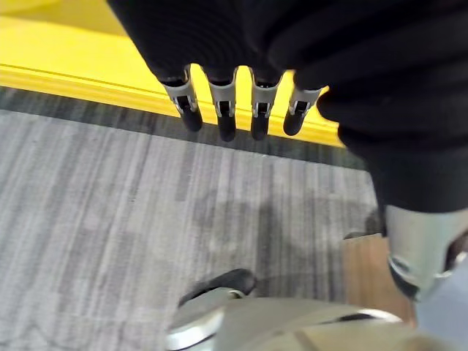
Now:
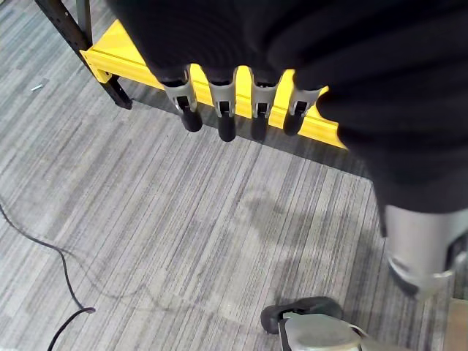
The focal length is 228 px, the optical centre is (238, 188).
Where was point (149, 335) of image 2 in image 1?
out of view
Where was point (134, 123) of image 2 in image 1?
out of view
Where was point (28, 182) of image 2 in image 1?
out of view
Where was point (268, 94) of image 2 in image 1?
on the gripper
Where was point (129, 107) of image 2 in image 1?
out of view
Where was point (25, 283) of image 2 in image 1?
out of view
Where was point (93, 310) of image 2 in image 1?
out of view
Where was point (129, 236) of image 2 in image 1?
[3, 266]
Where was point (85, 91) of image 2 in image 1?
out of view
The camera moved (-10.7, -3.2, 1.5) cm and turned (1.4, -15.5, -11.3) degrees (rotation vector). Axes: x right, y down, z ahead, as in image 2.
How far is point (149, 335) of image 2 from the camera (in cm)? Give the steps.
Match in image 1: out of view, so can't triangulate
Estimated depth: about 56.1 cm
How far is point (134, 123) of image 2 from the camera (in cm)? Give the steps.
Match in image 1: out of view, so can't triangulate
Estimated depth: about 74.8 cm
